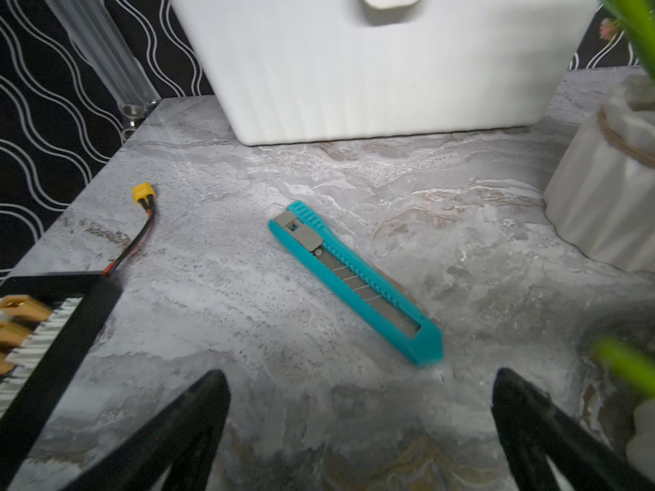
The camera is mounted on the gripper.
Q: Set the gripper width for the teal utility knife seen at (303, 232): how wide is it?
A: 2.7 centimeters.
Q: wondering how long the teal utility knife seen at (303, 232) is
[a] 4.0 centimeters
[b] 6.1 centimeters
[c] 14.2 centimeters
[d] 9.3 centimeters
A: [c]
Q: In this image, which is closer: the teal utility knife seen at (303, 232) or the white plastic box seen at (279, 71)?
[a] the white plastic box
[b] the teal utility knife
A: [b]
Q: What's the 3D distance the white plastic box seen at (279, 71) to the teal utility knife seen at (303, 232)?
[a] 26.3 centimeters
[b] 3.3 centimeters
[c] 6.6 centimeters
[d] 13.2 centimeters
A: [d]
